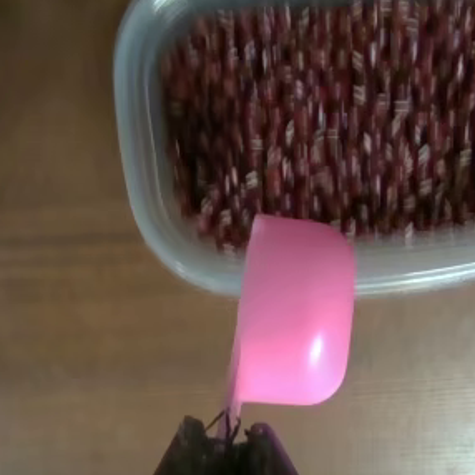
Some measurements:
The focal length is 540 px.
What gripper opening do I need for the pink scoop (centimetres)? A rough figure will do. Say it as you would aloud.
Two centimetres.
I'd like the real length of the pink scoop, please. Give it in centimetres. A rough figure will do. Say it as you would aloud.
Four centimetres.
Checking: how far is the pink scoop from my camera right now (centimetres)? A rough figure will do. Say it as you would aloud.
Eleven centimetres.
